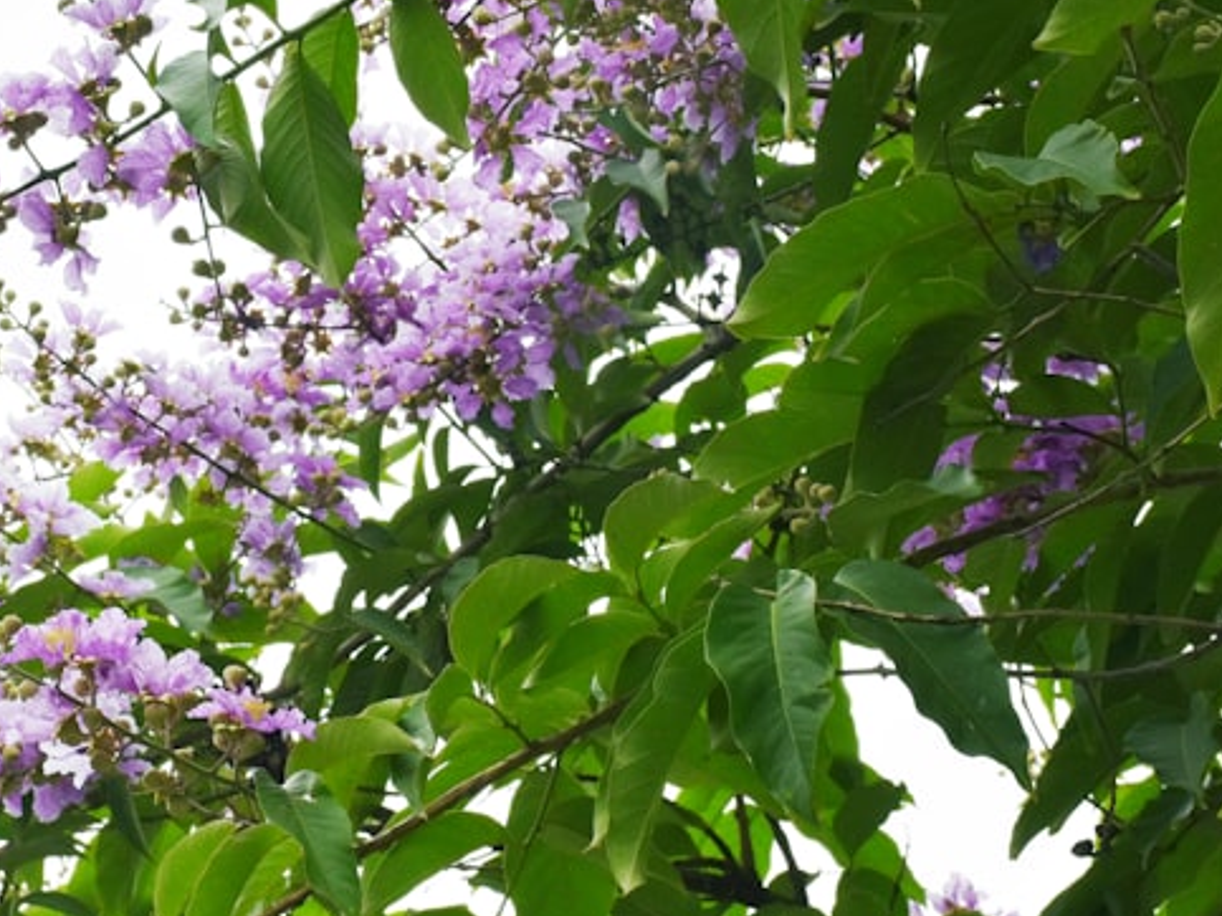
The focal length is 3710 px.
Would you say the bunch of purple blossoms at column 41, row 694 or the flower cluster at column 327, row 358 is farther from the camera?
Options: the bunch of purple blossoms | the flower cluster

the flower cluster

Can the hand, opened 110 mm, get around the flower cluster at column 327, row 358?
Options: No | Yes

No

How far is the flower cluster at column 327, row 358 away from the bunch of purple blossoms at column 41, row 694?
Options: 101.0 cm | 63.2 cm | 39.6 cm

39.6 cm

